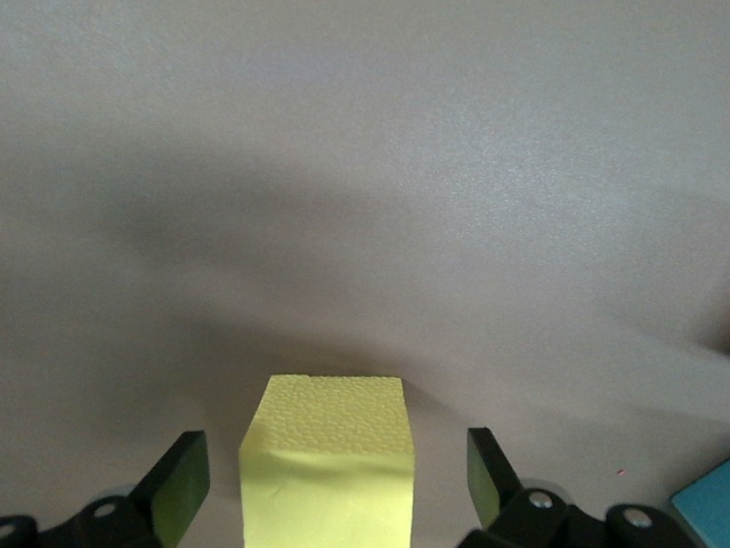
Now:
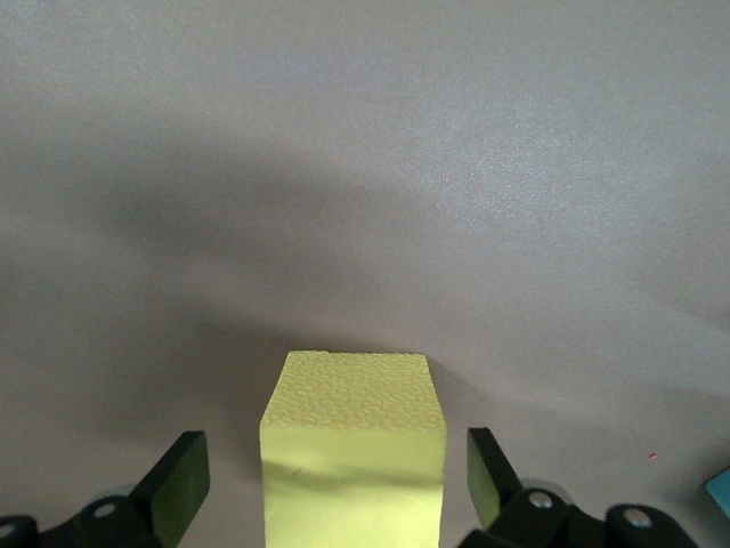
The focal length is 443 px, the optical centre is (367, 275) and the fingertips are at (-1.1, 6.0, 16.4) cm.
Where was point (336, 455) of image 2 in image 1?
[311, 477]
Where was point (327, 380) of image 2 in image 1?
[306, 405]
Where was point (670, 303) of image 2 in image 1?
[632, 326]
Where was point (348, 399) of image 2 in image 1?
[324, 423]
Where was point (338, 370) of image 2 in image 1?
[316, 394]
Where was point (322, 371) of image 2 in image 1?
[301, 395]
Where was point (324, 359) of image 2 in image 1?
[304, 383]
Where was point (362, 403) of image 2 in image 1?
[336, 427]
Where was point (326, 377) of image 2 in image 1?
[305, 401]
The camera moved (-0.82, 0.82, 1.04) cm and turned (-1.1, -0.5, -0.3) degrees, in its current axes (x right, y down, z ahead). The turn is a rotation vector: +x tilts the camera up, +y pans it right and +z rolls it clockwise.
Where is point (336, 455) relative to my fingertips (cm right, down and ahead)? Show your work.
In image 1: (311, 477)
Lens distortion: small
Without the rotation = (311, 477) rotated by (1.1, 0.5, 0.3) degrees = (314, 466)
Parallax in x = 314 - 336 = -22 px
Pixels from centre = 314 - 367 = -53 px
Depth = (focal length * move right - pixels from centre * move ahead) / parallax = (443 * (-0.82) - (-53) * 1.04) / (-22) = (-363.26 - (-55.12)) / (-22) = -308.14 / (-22) = 14.0 cm
Right of the camera = (x - centre x) * depth / focal length = (336 - 367) * 14.0 / 443 = -1.0 cm
Down from the camera = (y - centre y) * depth / focal length = (455 - 275) * 14.0 / 443 = 5.7 cm
From the fingertips = (right, down, depth) - fingertips = (-1.0, 5.7, 14.0) - (-1.1, 6.0, 16.4) = (0.1, -0.3, -2.4) cm
Between the fingers? yes
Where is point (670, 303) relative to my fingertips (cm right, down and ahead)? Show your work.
In image 1: (632, 326)
Lens distortion: small
Without the rotation = (632, 326) rotated by (1.1, 0.5, 0.3) degrees = (636, 319)
Parallax in x = 636 - 670 = -34 px
Pixels from centre = 636 - 367 = 269 px
Depth = (focal length * move right - pixels from centre * move ahead) / parallax = (443 * (-0.82) - 269 * 1.04) / (-34) = (-363.26 - 279.76) / (-34) = -643.02 / (-34) = 18.9 cm
Right of the camera ≈ 13.1 cm
Down from the camera ≈ 1.2 cm
From the fingertips = (right, down, depth) - fingertips = (13.1, 1.2, 18.9) - (-1.1, 6.0, 16.4) = (14.2, -4.8, 2.5) cm
Between the fingers? no
